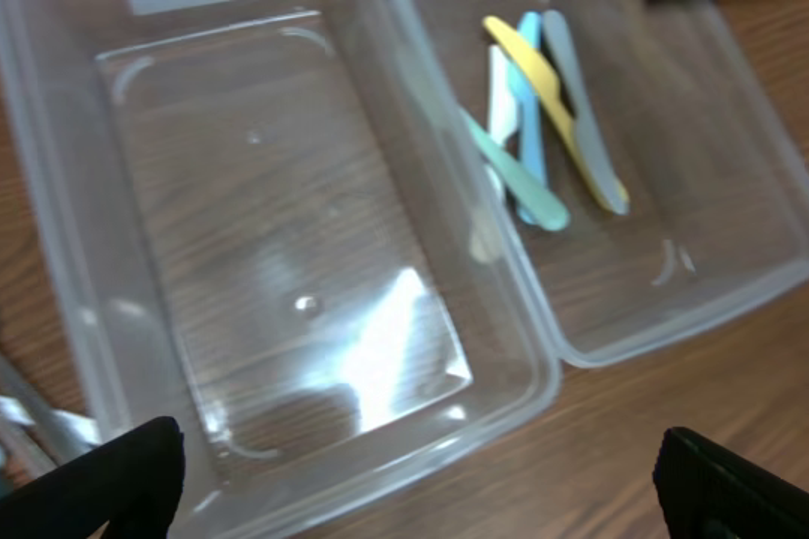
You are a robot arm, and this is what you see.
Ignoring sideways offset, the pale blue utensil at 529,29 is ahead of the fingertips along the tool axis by 35 cm.
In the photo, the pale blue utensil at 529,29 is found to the right of the gripper.
